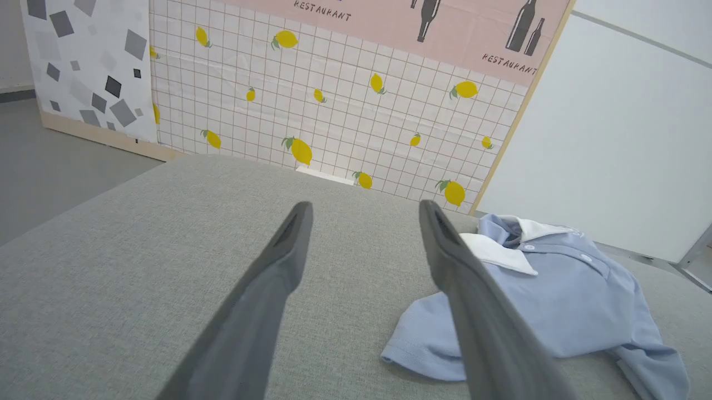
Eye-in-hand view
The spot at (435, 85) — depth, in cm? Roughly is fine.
88
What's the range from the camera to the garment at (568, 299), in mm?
284
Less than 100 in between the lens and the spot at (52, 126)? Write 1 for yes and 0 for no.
1
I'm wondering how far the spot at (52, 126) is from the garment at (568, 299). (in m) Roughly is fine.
1.82
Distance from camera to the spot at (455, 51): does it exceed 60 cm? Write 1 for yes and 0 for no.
1
